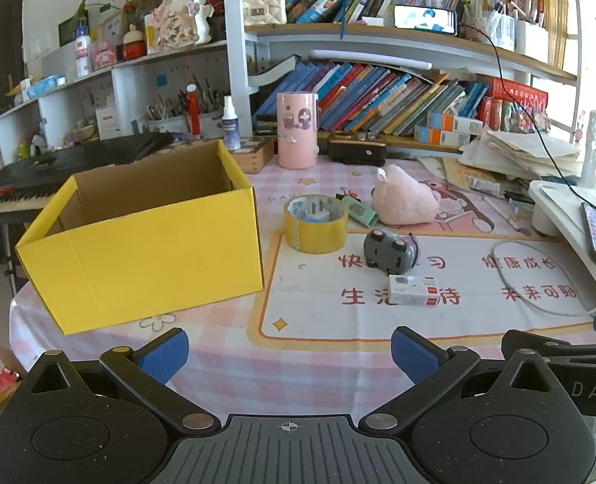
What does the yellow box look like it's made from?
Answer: Cardboard
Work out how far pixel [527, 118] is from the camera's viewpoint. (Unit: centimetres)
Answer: The depth is 64.0 cm.
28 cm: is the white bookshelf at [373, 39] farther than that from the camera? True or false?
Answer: True.
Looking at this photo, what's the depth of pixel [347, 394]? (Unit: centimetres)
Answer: Close to 26.1 cm.
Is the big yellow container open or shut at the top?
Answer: Open at the top
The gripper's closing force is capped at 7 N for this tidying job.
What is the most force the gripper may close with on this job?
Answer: The gripper may close with at most 7 N.
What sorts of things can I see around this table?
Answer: There is a yellow box, a roll of tape, a pink plush toy, a pink cup, a small grey object, a small white box, papers and a row of books.
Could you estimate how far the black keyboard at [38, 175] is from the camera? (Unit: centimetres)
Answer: About 70.1 cm from the camera.
